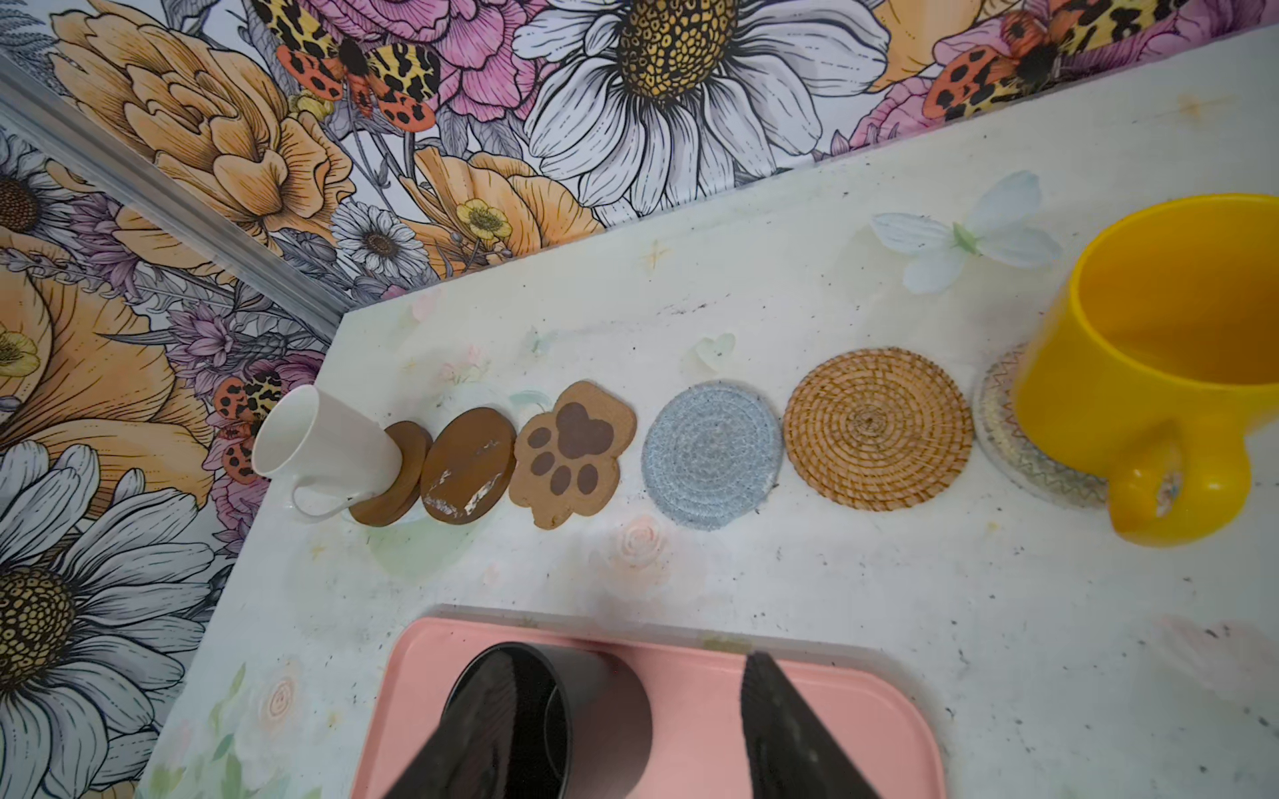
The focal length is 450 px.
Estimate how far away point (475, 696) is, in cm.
7.9
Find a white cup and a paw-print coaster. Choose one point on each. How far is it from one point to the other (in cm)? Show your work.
White cup: pixel (322, 447), depth ≈ 38.4 cm
Paw-print coaster: pixel (570, 442), depth ≈ 39.0 cm
Difference across the image ≈ 21.2 cm
Depth difference = 39.0 − 38.4 = 0.6 cm
Total distance = √(difference across the image² + depth difference²) = √(21.2² + 0.6²) = 21.2 cm
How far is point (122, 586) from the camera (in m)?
0.506
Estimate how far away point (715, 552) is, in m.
0.305
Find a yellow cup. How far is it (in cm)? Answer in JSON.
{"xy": [1148, 378], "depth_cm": 16.3}
